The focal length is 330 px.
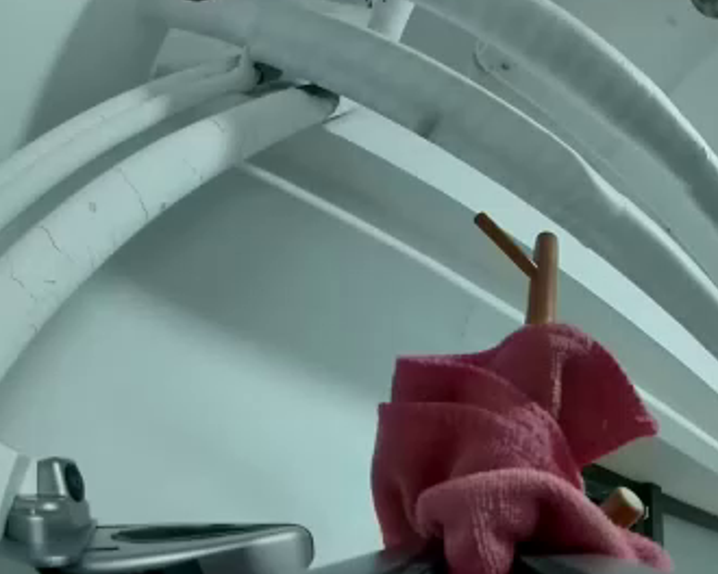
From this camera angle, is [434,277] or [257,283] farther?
[434,277]

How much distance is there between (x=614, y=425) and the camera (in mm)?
79

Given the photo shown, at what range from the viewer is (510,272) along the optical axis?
778 millimetres

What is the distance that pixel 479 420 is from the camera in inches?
3.51

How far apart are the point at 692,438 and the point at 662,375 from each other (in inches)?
10.86

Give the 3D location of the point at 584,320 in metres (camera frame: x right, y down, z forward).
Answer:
(0.595, 0.064, 0.743)

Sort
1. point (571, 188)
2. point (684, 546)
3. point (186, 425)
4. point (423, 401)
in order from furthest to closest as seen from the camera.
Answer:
point (684, 546) > point (571, 188) > point (186, 425) > point (423, 401)

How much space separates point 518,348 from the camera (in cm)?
10.1

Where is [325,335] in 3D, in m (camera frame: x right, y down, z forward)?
(-0.060, 0.083, 0.590)

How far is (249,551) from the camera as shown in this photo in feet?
0.364

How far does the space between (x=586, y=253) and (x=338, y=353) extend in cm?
74.1

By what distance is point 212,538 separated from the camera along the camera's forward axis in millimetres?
109

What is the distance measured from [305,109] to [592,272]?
2.560 feet

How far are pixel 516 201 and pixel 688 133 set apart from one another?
466 mm

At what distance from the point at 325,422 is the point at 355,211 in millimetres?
505

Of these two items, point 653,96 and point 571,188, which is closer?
point 653,96

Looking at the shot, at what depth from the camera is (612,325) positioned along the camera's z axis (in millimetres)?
707

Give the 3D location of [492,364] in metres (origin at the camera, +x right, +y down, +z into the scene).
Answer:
(0.046, 0.026, 0.105)

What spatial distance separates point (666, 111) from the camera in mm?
394

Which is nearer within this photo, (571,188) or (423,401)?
(423,401)

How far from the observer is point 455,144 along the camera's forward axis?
0.595 metres

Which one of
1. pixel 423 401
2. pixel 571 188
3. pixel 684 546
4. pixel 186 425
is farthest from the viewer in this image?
pixel 684 546

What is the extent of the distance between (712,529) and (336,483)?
1.909 m
